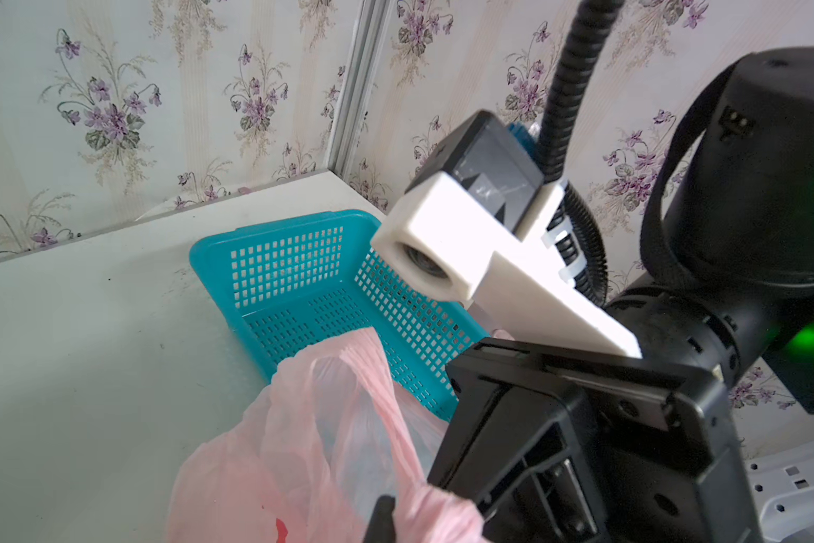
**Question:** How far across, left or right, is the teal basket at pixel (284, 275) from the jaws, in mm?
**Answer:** About 160 mm to the left.

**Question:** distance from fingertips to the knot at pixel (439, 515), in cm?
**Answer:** I estimate 2.0 cm.

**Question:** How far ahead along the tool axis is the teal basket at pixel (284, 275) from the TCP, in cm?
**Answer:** It's 39.2 cm.

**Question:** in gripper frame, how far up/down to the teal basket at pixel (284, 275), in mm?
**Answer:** It's 89 mm down in the gripper's frame.

